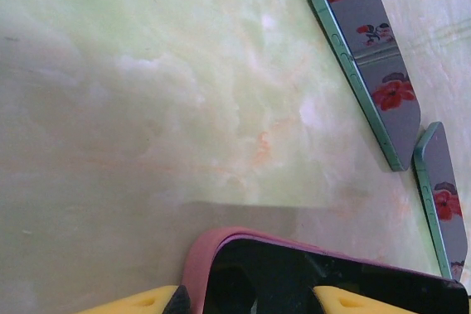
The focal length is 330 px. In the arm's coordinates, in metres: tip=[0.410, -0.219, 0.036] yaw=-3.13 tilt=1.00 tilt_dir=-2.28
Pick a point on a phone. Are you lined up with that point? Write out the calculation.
Phone: at (293, 313)
Where the gripper would land if lowered straight down: (229, 278)
Offset right in the picture ~ 0.029 m
Offset up in the picture ~ -0.014 m
Picture right, in the arm's axes = (cos(yaw), sin(yaw)) = (cos(-3.13), sin(-3.13)) = (-1.000, -0.012)
Picture up, in the arm's axes = (-sin(yaw), cos(yaw)) = (0.012, -1.000)
Move = offset right * picture right + offset up * picture up = 0.029 * (-1.000, -0.012) + (-0.014) * (0.012, -1.000) = (-0.029, 0.014) m
Goal = tip + move = (0.410, -0.219) + (-0.029, 0.014) = (0.381, -0.205) m
Distance to move = sqrt((-0.029)**2 + 0.014**2) = 0.032 m
Lined up (within 0.02 m)? 0.032 >= 0.02, so no
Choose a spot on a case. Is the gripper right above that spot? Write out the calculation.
Case: at (198, 263)
Where the gripper would land if lowered straight down: (229, 278)
Offset right in the picture ~ -0.009 m
Offset up in the picture ~ 0.004 m
Picture right, in the arm's axes = (cos(yaw), sin(yaw)) = (cos(-3.13), sin(-3.13)) = (-1.000, -0.012)
Picture up, in the arm's axes = (-sin(yaw), cos(yaw)) = (0.012, -1.000)
Move = offset right * picture right + offset up * picture up = -0.009 * (-1.000, -0.012) + 0.004 * (0.012, -1.000) = (0.009, -0.004) m
Goal = tip + move = (0.410, -0.219) + (0.009, -0.004) = (0.419, -0.223) m
Distance to move = sqrt(0.009**2 + (-0.004)**2) = 0.010 m
Lined up (within 0.02 m)? 0.010 < 0.02, so yes
